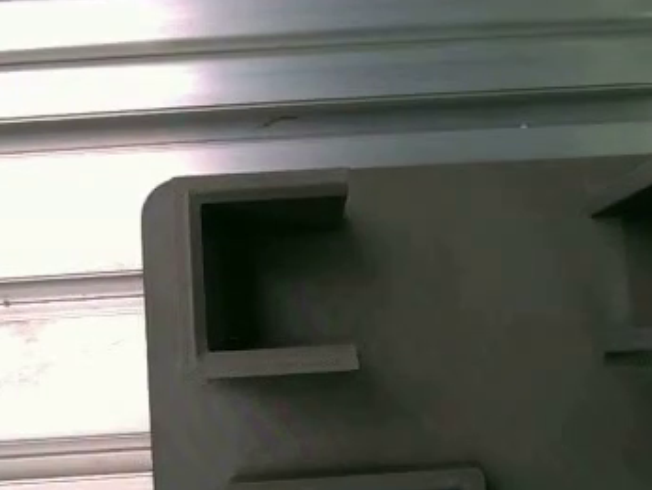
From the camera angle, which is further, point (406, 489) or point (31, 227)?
point (31, 227)

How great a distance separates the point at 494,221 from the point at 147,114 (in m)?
0.090

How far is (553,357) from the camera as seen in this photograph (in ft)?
0.583

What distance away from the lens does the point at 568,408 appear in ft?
0.578

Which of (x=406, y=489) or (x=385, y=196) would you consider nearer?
(x=406, y=489)

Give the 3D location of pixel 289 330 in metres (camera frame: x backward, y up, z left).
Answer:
(-0.177, -0.021, 0.009)

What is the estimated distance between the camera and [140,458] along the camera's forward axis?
179 mm

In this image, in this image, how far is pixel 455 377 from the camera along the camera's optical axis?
0.579 ft

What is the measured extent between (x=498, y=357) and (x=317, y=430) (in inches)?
1.83

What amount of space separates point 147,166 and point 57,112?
2.7cm

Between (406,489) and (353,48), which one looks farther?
(353,48)

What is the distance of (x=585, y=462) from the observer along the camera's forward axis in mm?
174

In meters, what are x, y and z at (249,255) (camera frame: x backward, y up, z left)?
(-0.180, -0.003, 0.018)

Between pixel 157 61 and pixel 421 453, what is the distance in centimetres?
11.7

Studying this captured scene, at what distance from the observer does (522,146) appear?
19.3 centimetres

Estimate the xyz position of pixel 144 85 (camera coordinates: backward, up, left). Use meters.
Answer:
(-0.192, 0.040, 0.046)

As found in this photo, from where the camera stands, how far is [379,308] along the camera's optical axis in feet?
0.586

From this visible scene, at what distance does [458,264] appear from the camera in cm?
18.1

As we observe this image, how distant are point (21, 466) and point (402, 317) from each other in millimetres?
100

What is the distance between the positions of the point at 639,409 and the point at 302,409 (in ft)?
0.265

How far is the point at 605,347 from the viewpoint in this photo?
0.578ft
